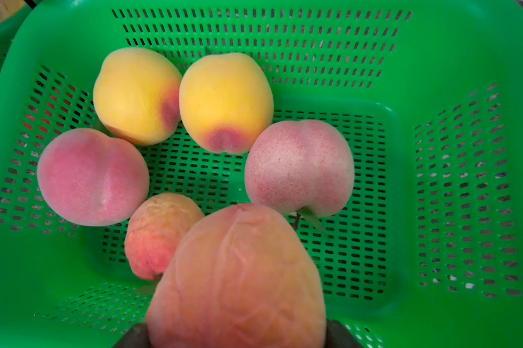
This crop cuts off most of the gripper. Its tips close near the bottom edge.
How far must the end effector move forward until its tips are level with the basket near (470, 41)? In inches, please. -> About 5 in along the axis.
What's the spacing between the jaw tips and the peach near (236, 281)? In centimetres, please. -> The fingertips are 3 cm from the peach near (236, 281).
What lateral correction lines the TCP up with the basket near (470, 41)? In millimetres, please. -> 163 mm right to line up with the basket near (470, 41).
